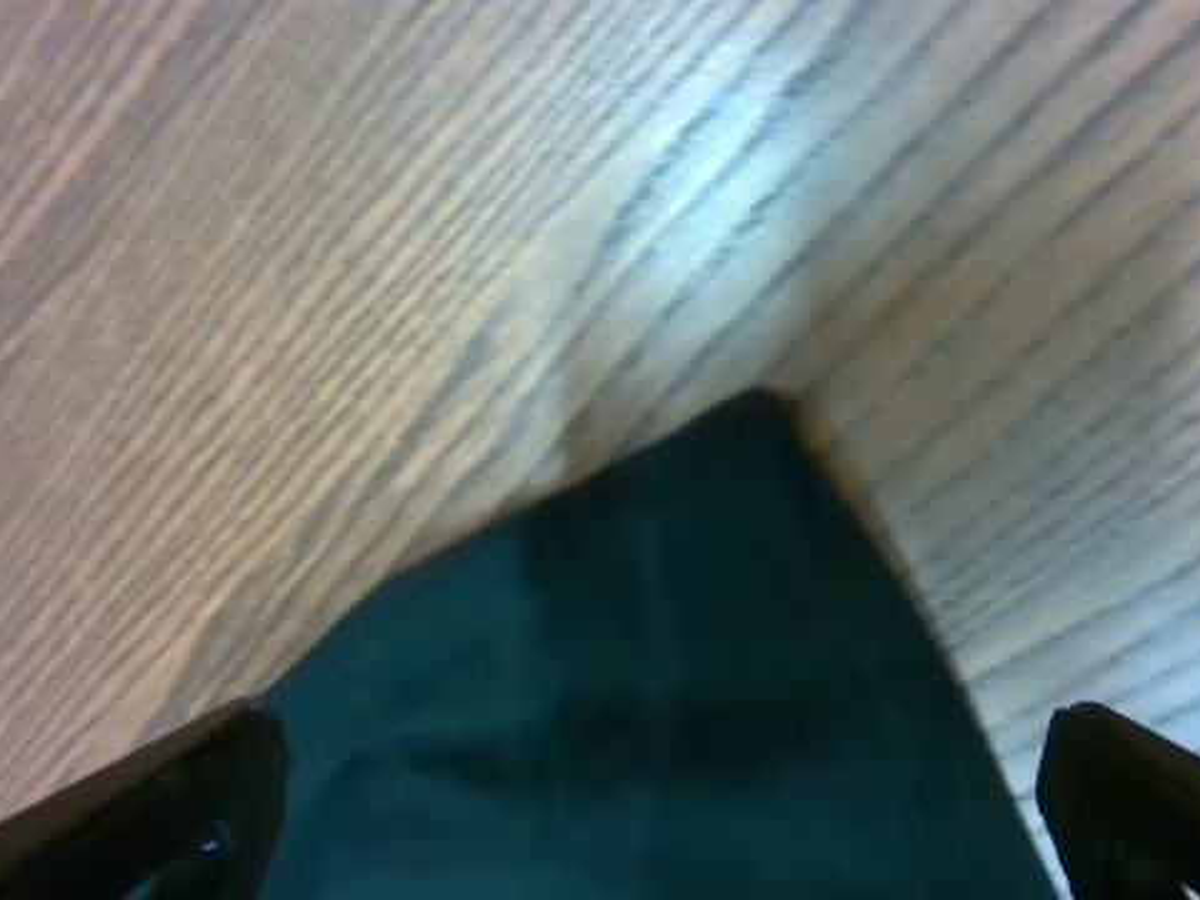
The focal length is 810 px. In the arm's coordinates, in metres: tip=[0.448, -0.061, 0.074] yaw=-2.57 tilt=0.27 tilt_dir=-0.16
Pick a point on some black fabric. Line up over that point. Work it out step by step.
Black fabric: at (633, 708)
Going straight down, the gripper lands at: (739, 521)
Gap right in the picture ~ -0.023 m
Gap up in the picture ~ -0.048 m
Picture right, in the arm's axes = (cos(yaw), sin(yaw)) = (cos(-2.57), sin(-2.57)) = (-0.841, -0.541)
Picture up, in the arm's axes = (-sin(yaw), cos(yaw)) = (0.541, -0.841)
Move = gap right * picture right + gap up * picture up = -0.023 * (-0.841, -0.541) + (-0.048) * (0.541, -0.841) = (-0.007, 0.053) m
New position = tip + move = (0.448, -0.061) + (-0.007, 0.053) = (0.441, -0.008) m
Distance to move = sqrt((-0.007)**2 + 0.053**2) = 0.053 m
Lined up to begin with (within 0.02 m)? 0.053 >= 0.02, so no
